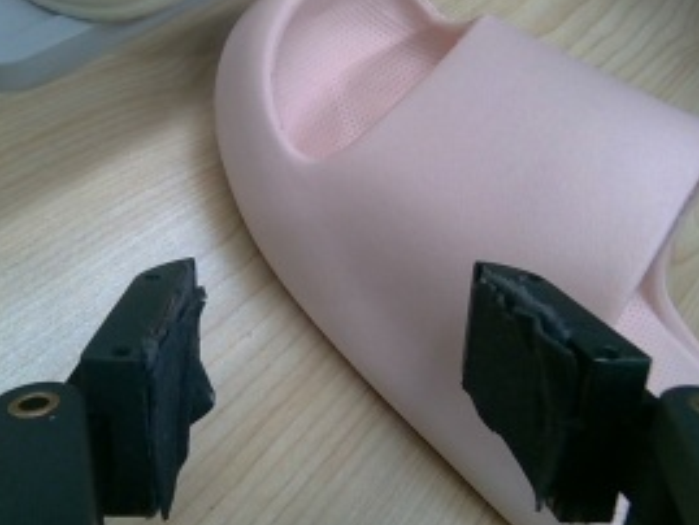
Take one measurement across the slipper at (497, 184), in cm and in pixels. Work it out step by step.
Real span: about 10.8 cm
Edges: (390, 404), (560, 56)
Span in pixels = sqrt((560 - 390)^2 + (404 - 56)^2) = 387 px
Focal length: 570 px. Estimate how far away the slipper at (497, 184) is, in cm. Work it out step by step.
Distance from the camera = focal length * real span / span in pixels = 570 * 10.8 / 387 = 15.9 cm
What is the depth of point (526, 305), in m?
0.087
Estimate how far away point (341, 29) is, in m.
0.182
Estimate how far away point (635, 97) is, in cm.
14.4
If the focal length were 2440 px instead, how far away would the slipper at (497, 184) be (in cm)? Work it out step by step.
Distance from the camera = focal length * real span / span in pixels = 2440 * 10.8 / 387 = 68.1 cm
